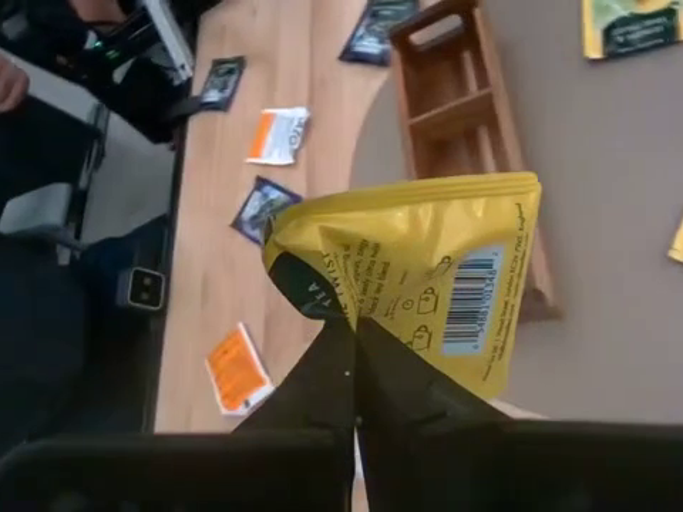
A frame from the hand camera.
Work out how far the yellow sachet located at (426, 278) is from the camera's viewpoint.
Somewhere near 11.3 centimeters.
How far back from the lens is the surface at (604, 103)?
Roughly 34.3 centimeters.
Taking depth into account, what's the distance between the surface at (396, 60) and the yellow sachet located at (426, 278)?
Around 32.0 centimeters.
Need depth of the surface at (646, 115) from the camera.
About 32.7 centimeters.
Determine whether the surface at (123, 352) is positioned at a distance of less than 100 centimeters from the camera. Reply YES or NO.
YES
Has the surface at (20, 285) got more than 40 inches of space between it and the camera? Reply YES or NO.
NO
